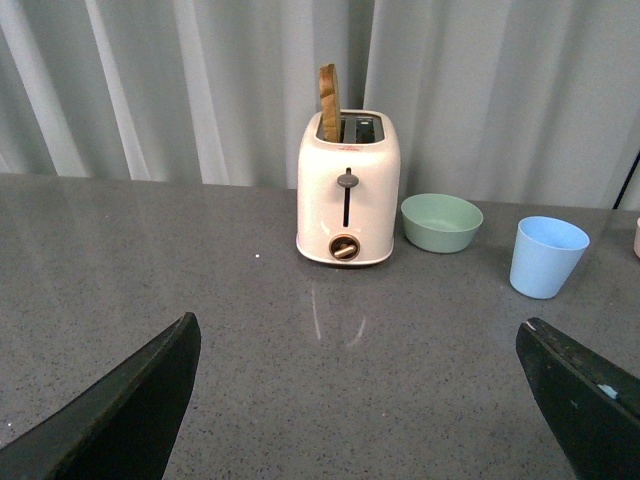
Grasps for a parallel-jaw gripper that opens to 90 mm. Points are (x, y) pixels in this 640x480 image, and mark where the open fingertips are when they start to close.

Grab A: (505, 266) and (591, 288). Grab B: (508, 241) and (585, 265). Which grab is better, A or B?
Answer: B

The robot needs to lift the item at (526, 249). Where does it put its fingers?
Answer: [[507, 242], [586, 264]]

